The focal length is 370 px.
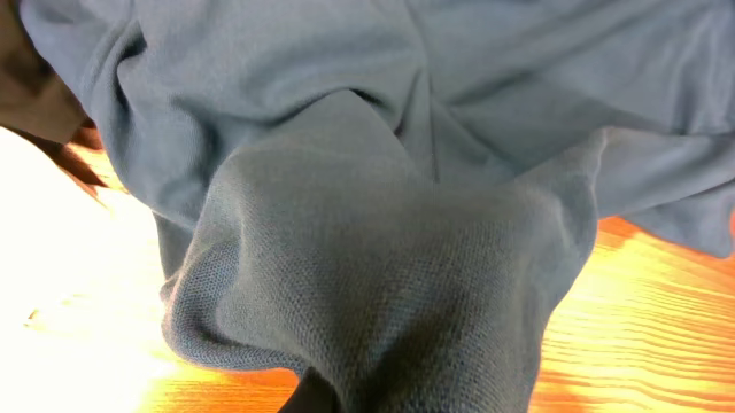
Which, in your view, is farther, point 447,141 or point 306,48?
point 447,141

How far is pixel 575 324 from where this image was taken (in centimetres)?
37.7

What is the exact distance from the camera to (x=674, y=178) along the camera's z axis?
0.36 meters

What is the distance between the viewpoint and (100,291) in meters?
0.26

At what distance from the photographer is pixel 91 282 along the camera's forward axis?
0.26 metres

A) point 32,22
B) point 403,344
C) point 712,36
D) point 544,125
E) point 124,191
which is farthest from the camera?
point 712,36

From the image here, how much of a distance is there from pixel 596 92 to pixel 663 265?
0.678 feet

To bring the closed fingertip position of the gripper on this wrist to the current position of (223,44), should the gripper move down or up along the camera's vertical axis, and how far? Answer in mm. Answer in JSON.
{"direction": "up", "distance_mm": 130}

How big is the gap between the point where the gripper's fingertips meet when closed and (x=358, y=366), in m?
0.02

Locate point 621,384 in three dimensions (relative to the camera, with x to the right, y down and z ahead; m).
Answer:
(0.278, 0.195, 0.404)

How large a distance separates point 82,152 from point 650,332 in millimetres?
557

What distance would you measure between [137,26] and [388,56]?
159mm

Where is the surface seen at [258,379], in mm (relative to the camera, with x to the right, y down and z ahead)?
(-88, 139, 299)

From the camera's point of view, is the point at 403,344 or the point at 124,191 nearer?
the point at 403,344

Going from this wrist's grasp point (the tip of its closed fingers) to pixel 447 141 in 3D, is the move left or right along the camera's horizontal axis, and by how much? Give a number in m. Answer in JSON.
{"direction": "right", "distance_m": 0.067}

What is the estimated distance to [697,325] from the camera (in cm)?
42.5

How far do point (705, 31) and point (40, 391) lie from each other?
0.67 meters

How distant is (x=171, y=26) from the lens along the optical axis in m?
0.21

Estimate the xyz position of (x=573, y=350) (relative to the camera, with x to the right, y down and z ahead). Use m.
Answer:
(0.211, 0.147, 0.380)

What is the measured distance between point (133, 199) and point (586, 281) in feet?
1.35

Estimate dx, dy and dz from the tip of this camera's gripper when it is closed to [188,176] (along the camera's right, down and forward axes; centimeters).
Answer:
(-11.3, -5.4, 14.1)

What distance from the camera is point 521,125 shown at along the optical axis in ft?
1.10

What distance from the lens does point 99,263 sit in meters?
0.26

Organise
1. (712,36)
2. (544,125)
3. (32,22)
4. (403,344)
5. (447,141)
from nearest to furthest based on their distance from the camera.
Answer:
(403,344) < (32,22) < (447,141) < (544,125) < (712,36)

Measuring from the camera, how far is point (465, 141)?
31.8 centimetres

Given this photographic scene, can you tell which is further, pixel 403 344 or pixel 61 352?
pixel 61 352

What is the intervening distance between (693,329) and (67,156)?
62.7 centimetres
